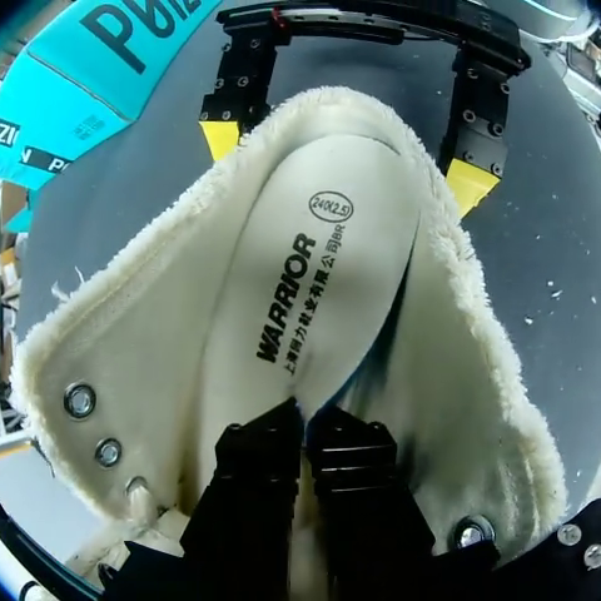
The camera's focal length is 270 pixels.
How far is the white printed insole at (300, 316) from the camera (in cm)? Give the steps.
True size ≈ 5.9 cm
Endpoints: (224, 287), (372, 344)
Size in pixels = √((372 - 224)² + (344 - 287)²) = 159 px
Distance = focal length · true size / size in pixels = 270 · 5.9 / 159 = 10.0 cm
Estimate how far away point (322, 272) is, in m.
0.095
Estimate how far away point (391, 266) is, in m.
0.091
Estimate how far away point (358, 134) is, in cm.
9.0
